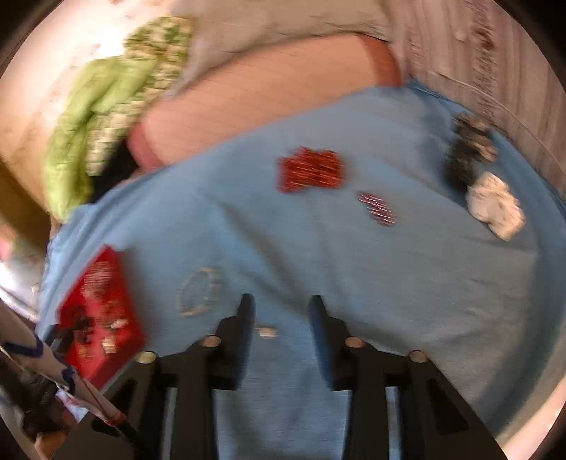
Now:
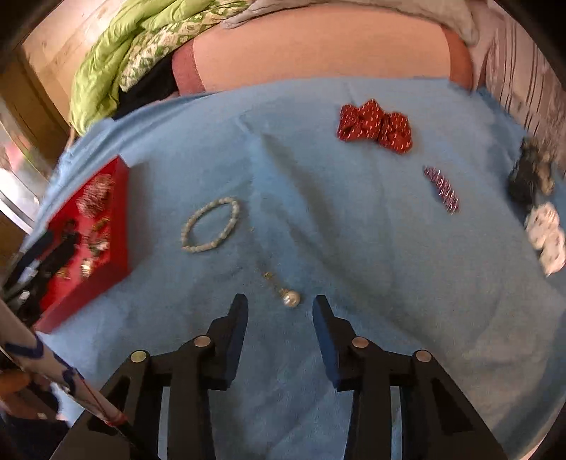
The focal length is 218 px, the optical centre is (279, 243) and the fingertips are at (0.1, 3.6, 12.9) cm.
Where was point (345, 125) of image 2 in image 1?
[284, 179]
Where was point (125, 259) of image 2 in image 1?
[138, 332]
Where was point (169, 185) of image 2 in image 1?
[155, 263]
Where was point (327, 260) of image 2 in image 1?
[290, 301]
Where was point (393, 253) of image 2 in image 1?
[341, 279]
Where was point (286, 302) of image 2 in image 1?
[266, 337]
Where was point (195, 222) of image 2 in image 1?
[184, 291]
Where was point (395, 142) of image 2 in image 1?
[327, 180]
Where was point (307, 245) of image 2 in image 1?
[273, 292]
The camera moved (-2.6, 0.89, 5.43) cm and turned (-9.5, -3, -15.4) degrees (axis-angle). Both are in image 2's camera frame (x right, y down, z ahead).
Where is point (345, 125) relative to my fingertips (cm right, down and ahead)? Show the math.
Match in image 1: (284, 179)
Lens distortion: too large to triangulate
Depth ≈ 21.5 cm
Right of the camera ≈ 7.7 cm
Down from the camera ≈ -13.7 cm
From the fingertips = (right, down, depth) - fingertips = (7.7, -13.7, 21.5) - (0.1, 3.6, 12.9) = (7.6, -17.3, 8.6) cm
Is that point where the fingertips would close? no
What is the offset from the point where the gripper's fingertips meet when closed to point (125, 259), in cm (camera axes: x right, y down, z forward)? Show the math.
Match in image 1: (138, 332)
Lens distortion: too large to triangulate
Depth ≈ 19.7 cm
Right of the camera ≈ -17.1 cm
Down from the camera ≈ 1.8 cm
From the fingertips = (right, down, depth) - fingertips = (-17.1, 1.8, 19.7) - (0.1, 3.6, 12.9) = (-17.2, -1.8, 6.8) cm
Is that point where the fingertips would close? no
